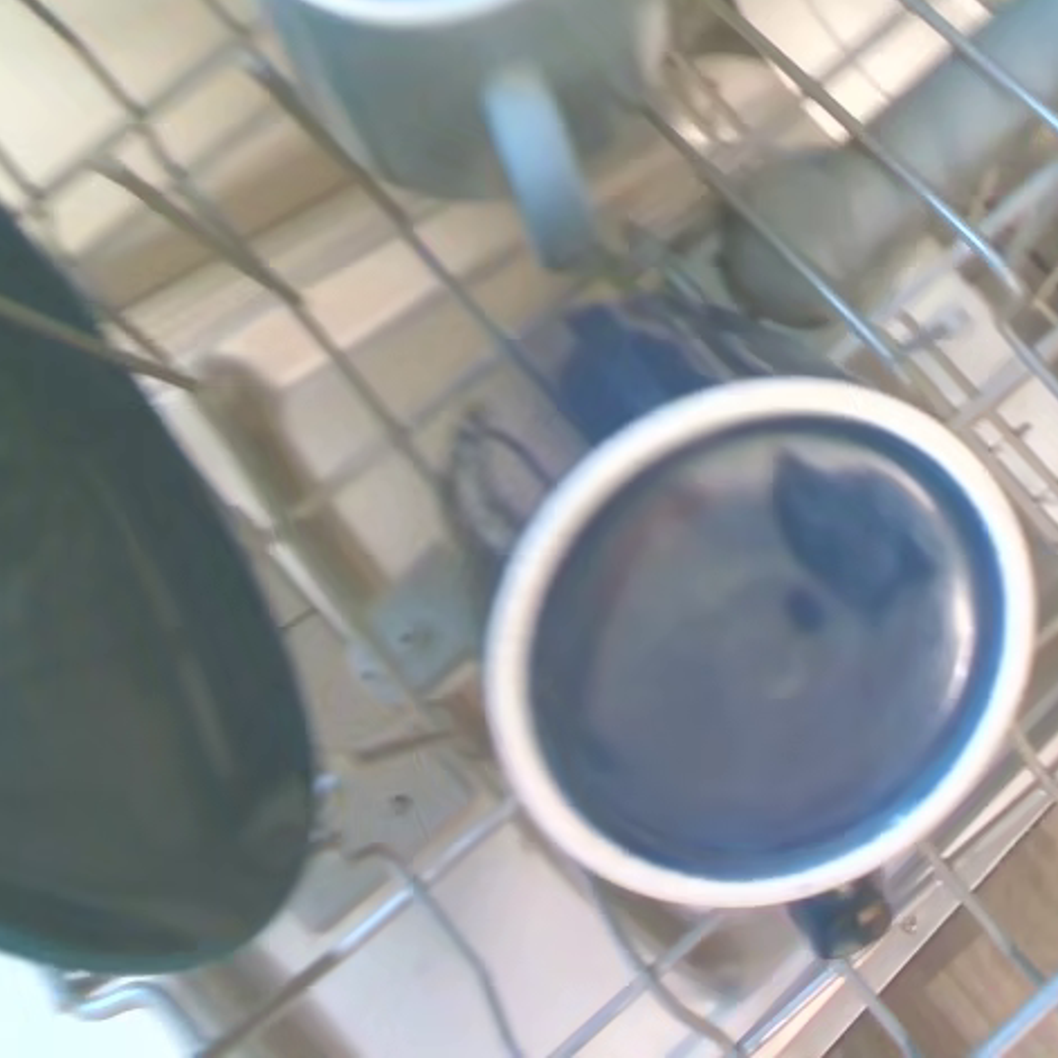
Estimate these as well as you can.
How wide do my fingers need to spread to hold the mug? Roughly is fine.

8 cm

